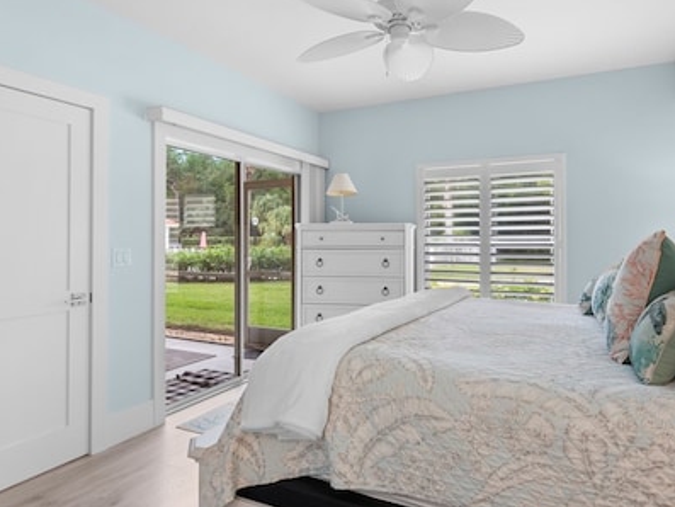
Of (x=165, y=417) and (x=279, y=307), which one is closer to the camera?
(x=165, y=417)

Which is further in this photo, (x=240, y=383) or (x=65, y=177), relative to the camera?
(x=240, y=383)

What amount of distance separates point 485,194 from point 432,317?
7.35 ft

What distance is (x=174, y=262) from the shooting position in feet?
12.1

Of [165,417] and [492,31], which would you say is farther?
[165,417]

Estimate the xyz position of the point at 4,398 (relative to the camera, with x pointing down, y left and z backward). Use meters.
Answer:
(0.70, 1.60, -2.44)

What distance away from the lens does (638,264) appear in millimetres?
1516

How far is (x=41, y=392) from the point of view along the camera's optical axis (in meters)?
2.59

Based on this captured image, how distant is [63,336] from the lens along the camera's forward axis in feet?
8.83

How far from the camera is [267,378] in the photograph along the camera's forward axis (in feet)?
5.11

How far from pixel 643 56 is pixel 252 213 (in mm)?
3360

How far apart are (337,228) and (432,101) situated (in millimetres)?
1522

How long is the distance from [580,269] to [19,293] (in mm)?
3808

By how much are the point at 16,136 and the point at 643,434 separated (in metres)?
2.87

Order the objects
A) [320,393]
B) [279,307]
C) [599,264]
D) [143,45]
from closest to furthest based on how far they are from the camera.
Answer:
1. [320,393]
2. [143,45]
3. [599,264]
4. [279,307]

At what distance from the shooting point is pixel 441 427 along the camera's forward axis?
4.33 feet

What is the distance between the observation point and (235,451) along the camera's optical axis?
1.62m

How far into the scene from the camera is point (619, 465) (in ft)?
3.57

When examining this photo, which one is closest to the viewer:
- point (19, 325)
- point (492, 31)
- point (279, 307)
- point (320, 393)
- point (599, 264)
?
point (320, 393)

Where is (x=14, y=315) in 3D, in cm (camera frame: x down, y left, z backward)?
(30, 159, -248)

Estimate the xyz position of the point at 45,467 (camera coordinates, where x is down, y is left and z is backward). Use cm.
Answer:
(109, 148, -257)

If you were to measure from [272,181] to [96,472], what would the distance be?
264 cm

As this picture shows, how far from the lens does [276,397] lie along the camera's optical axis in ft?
4.99
